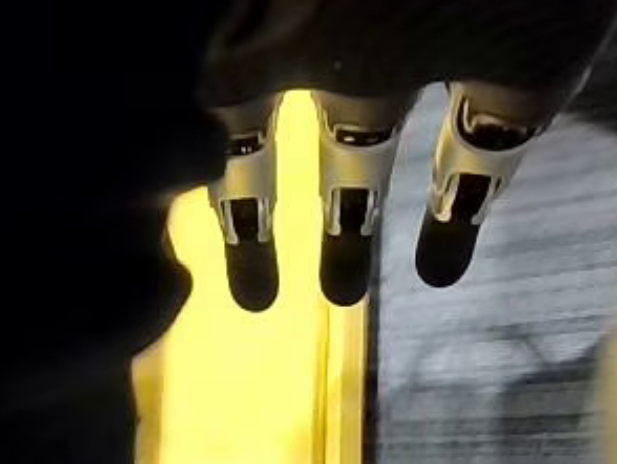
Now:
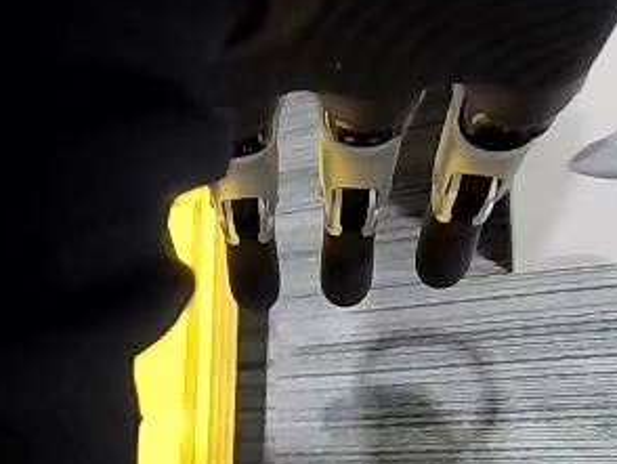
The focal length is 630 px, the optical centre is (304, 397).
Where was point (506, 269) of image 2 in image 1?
out of view
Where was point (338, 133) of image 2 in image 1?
on the gripper
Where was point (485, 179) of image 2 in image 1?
on the gripper
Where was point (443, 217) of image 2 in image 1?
on the gripper
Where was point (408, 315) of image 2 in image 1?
[538, 218]
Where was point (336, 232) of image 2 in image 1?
on the gripper
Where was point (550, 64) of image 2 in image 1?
on the gripper
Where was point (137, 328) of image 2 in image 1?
on the gripper
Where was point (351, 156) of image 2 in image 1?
on the gripper
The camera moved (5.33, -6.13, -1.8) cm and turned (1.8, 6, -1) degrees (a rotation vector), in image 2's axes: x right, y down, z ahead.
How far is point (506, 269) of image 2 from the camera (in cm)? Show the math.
In image 1: out of view, so can't triangulate
Estimated depth ≈ 58.7 cm
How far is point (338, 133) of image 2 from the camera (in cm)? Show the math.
In image 1: it moves with the camera, so can't triangulate
Estimated depth ≈ 14.9 cm
